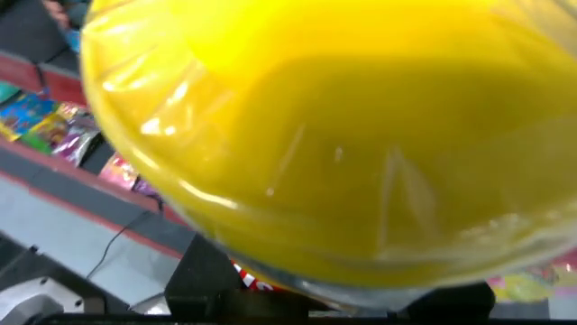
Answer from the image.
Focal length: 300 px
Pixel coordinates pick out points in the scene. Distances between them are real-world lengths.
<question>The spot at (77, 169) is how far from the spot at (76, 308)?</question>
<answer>roughly 60.1 cm</answer>
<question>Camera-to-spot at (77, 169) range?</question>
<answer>roughly 83.4 cm</answer>
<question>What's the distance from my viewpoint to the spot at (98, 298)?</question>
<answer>roughly 37.9 cm</answer>
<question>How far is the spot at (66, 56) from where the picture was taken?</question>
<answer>roughly 42.0 cm</answer>
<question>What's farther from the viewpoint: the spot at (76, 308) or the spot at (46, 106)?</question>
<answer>the spot at (46, 106)</answer>
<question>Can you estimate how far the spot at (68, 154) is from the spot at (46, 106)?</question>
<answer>roughly 22.3 cm</answer>
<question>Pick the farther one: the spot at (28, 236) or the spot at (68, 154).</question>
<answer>the spot at (28, 236)</answer>
